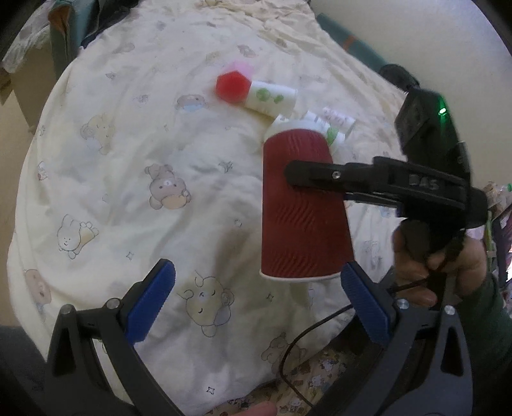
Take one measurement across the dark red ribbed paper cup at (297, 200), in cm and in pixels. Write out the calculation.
Physical span ≈ 6.3 cm
Endpoints: (262, 200), (343, 202)
Span in pixels = sqrt((343 - 262)^2 + (202 - 200)^2) = 81 px
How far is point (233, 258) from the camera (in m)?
0.21
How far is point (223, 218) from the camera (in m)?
0.23
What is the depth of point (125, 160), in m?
0.20
